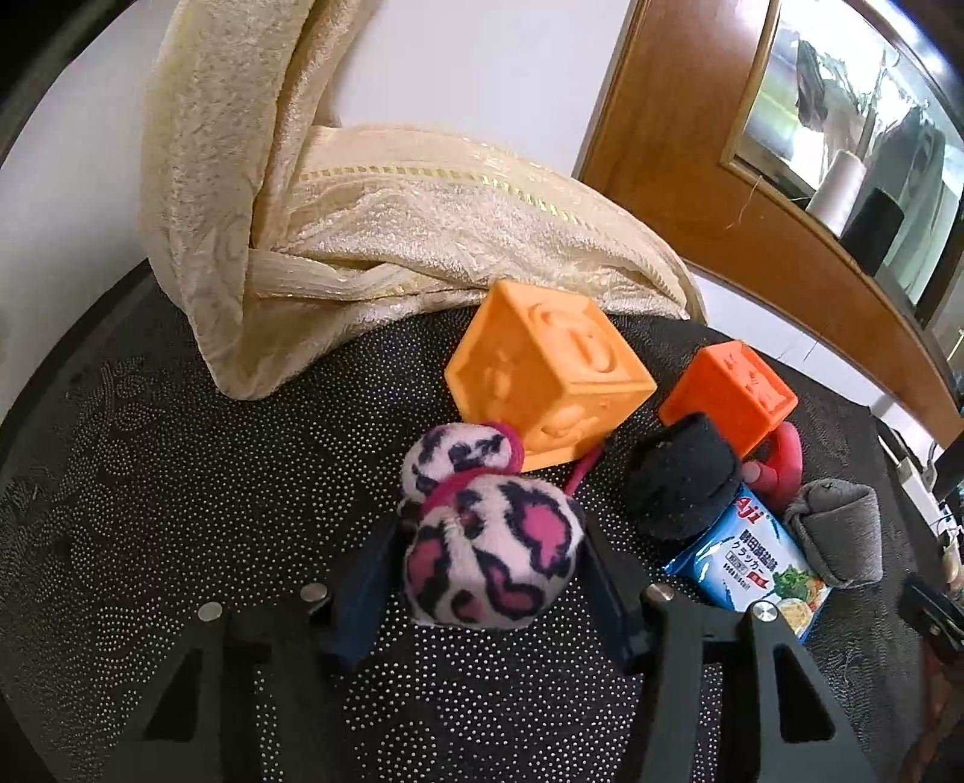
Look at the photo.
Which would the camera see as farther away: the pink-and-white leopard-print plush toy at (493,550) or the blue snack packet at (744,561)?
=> the blue snack packet
